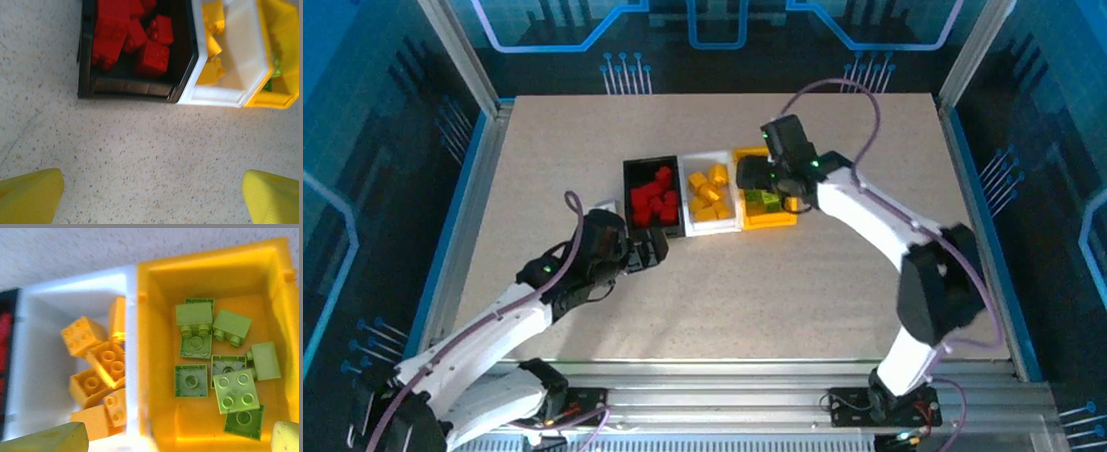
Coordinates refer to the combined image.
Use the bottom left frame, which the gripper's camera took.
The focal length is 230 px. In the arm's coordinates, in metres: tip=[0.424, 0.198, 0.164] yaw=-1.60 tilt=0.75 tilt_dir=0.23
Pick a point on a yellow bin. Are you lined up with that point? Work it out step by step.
Yellow bin: pixel (221, 263)
Spot straight below the gripper: (212, 419)
Offset right in the picture ≈ 0.021 m
Offset up in the picture ≈ 0.124 m
Picture right, in the arm's axes = (cos(yaw), sin(yaw)) = (cos(-1.60), sin(-1.60)) = (-0.029, -1.000)
Picture up, in the arm's axes = (-sin(yaw), cos(yaw)) = (1.000, -0.029)
Move = offset right × picture right + offset up × picture up = 0.021 × (-0.029, -1.000) + 0.124 × (1.000, -0.029) = (0.123, -0.025) m
Target = tip + move = (0.424, 0.198) + (0.123, -0.025) = (0.547, 0.173) m
Length of the move = √(0.123² + (-0.025)²) = 0.126 m
Lined up (within 0.02 m)? 0.126 ≥ 0.02, so no
